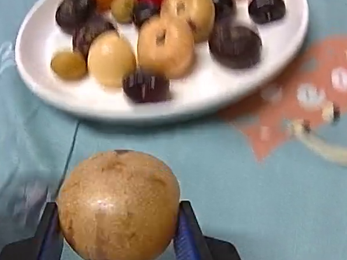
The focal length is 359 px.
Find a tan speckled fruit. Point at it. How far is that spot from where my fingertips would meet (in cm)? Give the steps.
Where the fingertips would meet: pixel (123, 220), depth ~ 12.9 cm
Tan speckled fruit: pixel (119, 208), depth ~ 10.3 cm
Ahead = object depth - fingertip depth = 10.3 - 12.9 = -2.6 cm
Right of the fingertips ~ -0.1 cm
Down from the fingertips ~ -1.1 cm
Distance = sqrt(ahead**2 + right**2 + down**2) = sqrt((-2.6)**2 + (-0.1)**2 + (-1.1)**2) = 2.8 cm
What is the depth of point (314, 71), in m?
0.240
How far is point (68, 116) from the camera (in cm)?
27.5
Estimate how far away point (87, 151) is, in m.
0.249
